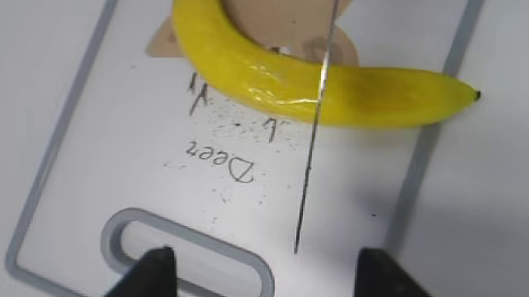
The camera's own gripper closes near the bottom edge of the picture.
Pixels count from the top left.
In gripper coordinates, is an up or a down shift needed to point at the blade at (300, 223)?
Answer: Down.
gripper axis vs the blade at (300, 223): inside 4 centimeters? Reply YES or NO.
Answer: NO.
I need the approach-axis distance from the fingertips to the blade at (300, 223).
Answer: About 7 inches.
